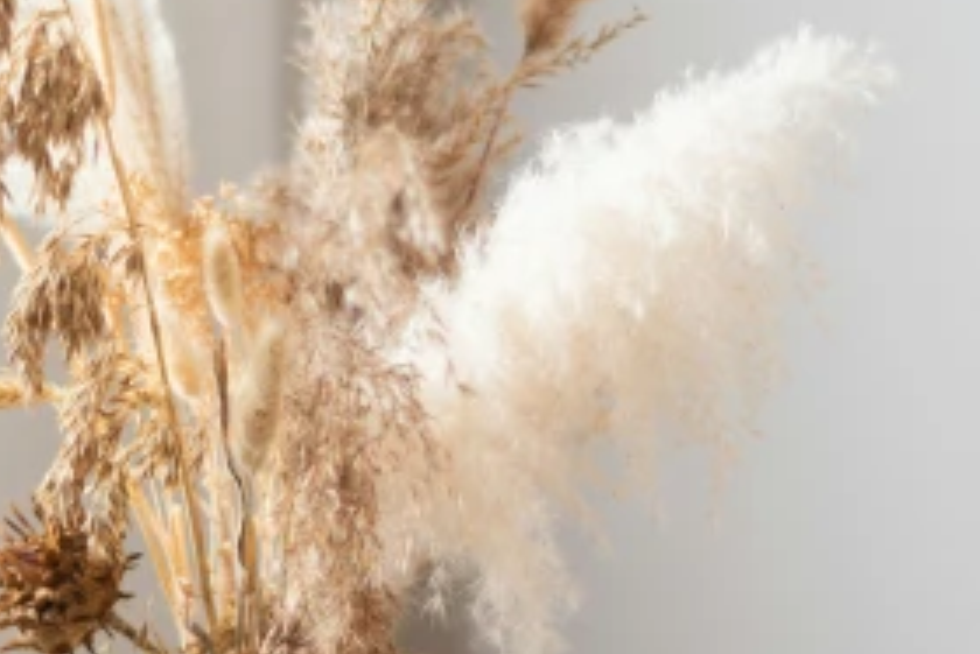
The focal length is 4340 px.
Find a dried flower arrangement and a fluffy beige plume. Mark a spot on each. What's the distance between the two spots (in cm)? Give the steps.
Dried flower arrangement: pixel (320, 274), depth: about 159.4 cm
Fluffy beige plume: pixel (617, 320), depth: about 159.5 cm
Offset in the image plane: about 11.1 cm
Depth offset = 159.5 - 159.4 = 0.1 cm
Distance = sqrt(offset in the image plane^2 + depth offset^2) = sqrt(11.1^2 + 0.1^2) = 11.1 cm
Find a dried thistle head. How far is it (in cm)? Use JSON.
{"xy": [50, 585], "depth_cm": 170.1}
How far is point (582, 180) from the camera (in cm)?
160.9
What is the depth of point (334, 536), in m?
1.624
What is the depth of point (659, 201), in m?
1.587
